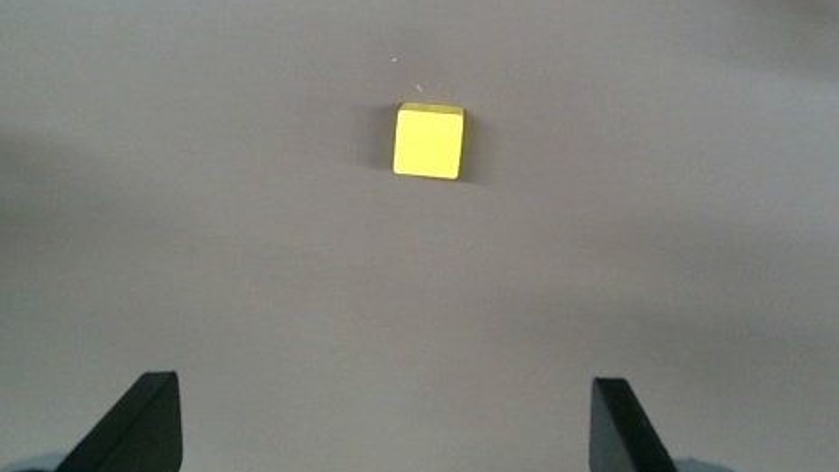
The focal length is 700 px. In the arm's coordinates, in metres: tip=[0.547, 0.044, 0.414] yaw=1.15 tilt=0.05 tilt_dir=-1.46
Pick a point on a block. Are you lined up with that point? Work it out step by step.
Block: pixel (429, 143)
Where the gripper would land: (442, 149)
Offset right in the picture ≈ -0.011 m
Offset up in the picture ≈ 0.004 m
Picture right, in the arm's axes = (cos(yaw), sin(yaw)) = (cos(1.15), sin(1.15)) = (0.408, 0.913)
Picture up, in the arm's axes = (-sin(yaw), cos(yaw)) = (-0.913, 0.408)
Move = offset right · picture right + offset up · picture up = -0.011 · (0.408, 0.913) + 0.004 · (-0.913, 0.408) = (-0.008, -0.008) m
Target = tip + move = (0.547, 0.044) + (-0.008, -0.008) = (0.539, 0.036) m
Distance to move = √((-0.008)² + (-0.008)²) = 0.011 m
Lined up (within 0.02 m)? 0.011 < 0.02, so yes
